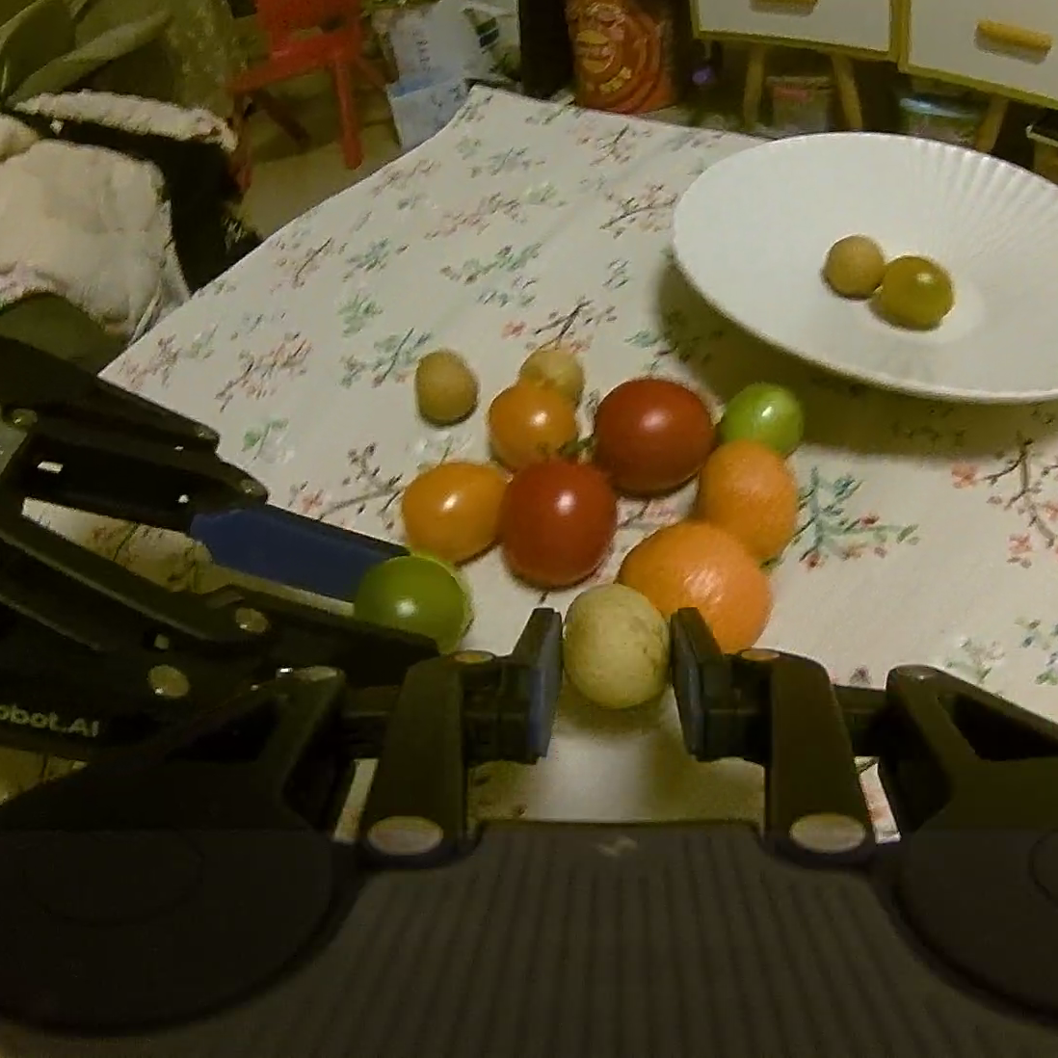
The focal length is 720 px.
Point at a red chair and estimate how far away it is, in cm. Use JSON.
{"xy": [304, 38], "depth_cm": 142.1}
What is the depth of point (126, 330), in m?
0.47
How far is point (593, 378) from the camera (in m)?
0.29
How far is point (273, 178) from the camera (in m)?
1.48
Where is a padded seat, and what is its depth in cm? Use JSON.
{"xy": [63, 192], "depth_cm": 43.7}
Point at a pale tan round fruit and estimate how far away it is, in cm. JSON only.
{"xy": [617, 659], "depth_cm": 14.0}
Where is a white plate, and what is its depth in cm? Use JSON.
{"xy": [1055, 211], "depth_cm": 28.7}
